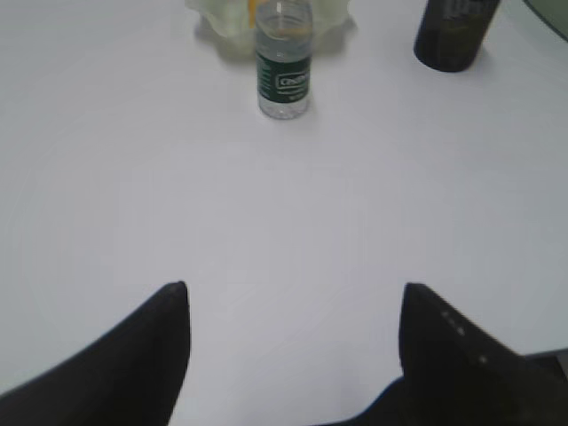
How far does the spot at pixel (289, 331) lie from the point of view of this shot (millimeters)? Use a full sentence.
Relative to the camera, the spot at pixel (289, 331) sits at a depth of 342 millimeters.
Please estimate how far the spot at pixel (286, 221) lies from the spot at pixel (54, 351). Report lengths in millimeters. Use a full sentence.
The direct distance between the spot at pixel (286, 221) and the spot at pixel (54, 351) works out to 209 millimeters.
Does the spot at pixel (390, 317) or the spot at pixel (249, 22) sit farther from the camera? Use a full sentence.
Between the spot at pixel (390, 317) and the spot at pixel (249, 22), the more distant from the lens is the spot at pixel (249, 22).
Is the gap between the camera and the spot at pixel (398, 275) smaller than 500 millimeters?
Yes.
